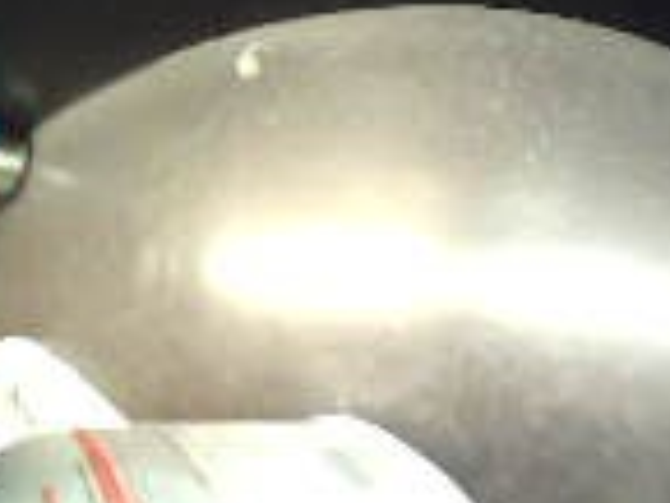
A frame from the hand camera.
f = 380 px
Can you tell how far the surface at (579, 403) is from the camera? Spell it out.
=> One hundred forty millimetres
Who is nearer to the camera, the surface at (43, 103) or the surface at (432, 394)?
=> The surface at (432, 394)
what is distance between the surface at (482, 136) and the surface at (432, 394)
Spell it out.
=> One hundred twenty-six millimetres
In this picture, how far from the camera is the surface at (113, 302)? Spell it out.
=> Two hundred nine millimetres
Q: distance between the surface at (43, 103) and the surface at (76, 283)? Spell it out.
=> One hundred eighty-two millimetres
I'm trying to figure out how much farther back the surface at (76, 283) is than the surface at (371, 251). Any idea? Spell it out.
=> Forty-five millimetres
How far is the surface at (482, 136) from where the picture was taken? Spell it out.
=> One hundred seventy-six millimetres
